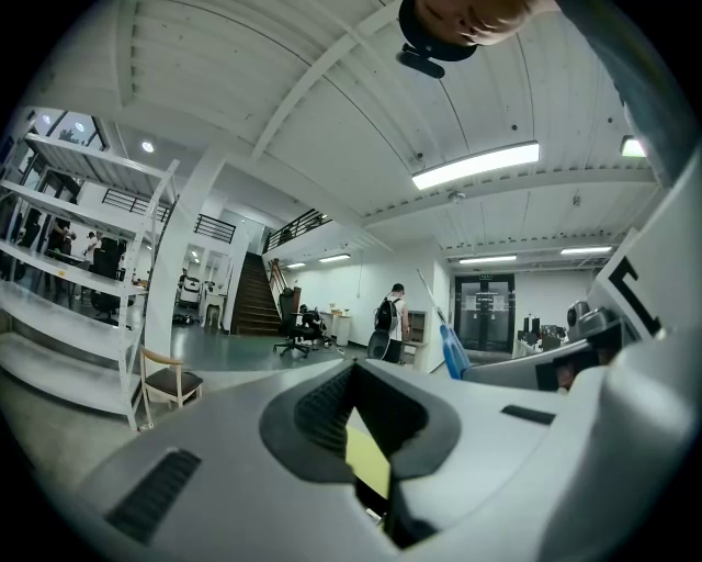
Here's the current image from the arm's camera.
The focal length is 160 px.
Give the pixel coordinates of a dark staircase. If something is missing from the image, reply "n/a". (253, 295)
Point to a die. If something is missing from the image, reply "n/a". n/a
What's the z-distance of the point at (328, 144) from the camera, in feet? 4.8 feet
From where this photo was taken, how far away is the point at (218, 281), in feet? 12.5 feet
